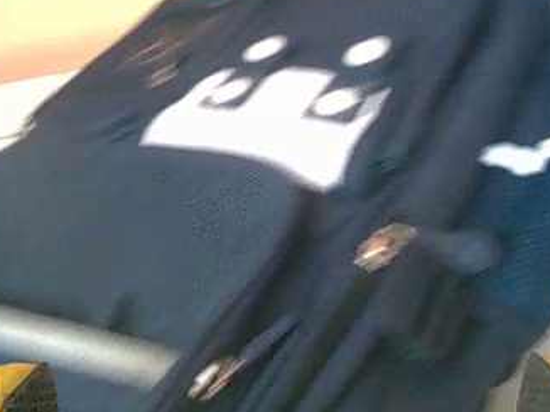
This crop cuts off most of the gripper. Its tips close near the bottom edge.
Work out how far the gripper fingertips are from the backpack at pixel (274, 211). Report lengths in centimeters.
14.6 cm

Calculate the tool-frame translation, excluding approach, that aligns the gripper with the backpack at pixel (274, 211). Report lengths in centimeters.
left: 0.2 cm / down: 5.4 cm

